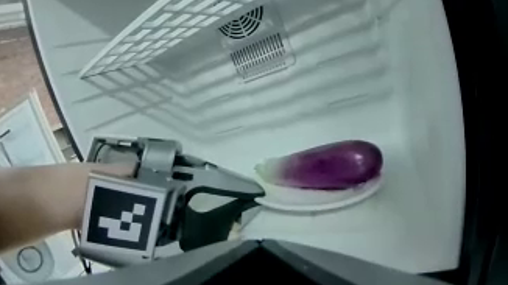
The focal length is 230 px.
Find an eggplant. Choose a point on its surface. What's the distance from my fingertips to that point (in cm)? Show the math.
Where the fingertips would meet: pixel (249, 241), depth ≈ 10.7 cm
Eggplant: pixel (345, 164), depth ≈ 23.9 cm
Ahead = object depth − fingertip depth = 23.9 − 10.7 = 13.2 cm
Right of the fingertips ≈ 9.2 cm
Down from the fingertips ≈ -1.7 cm
Straight-line distance = √(ahead² + right² + down²) = √(13.2² + 9.2² + (-1.7)²) = 16.2 cm
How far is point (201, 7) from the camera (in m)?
0.233
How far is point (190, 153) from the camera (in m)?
0.434
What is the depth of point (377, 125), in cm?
31.8
